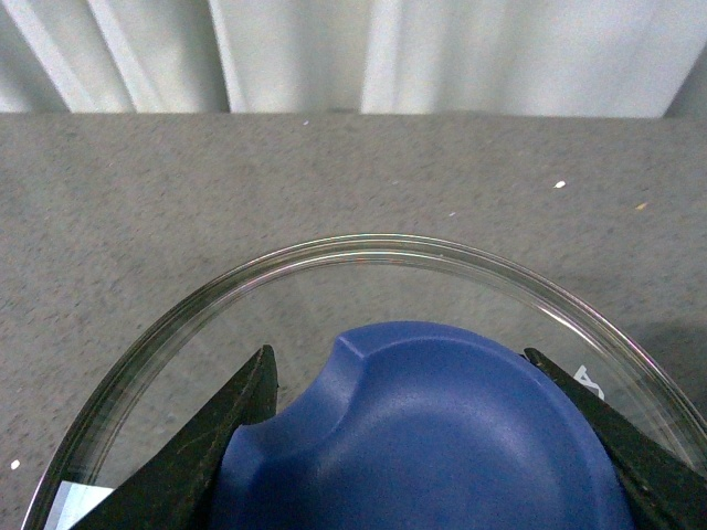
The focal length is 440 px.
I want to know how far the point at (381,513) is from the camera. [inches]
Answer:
about 2.7 inches
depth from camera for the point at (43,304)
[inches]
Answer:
about 11.7 inches
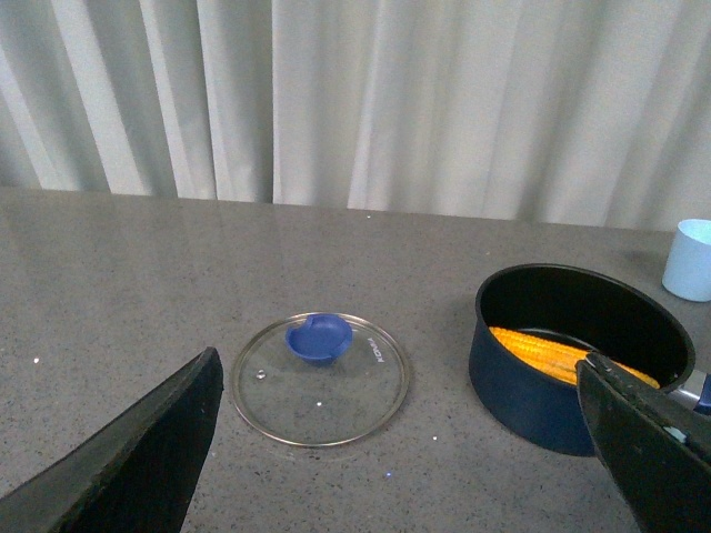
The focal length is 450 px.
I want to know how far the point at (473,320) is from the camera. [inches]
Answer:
about 19.8 inches
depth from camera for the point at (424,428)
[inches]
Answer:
about 14.8 inches
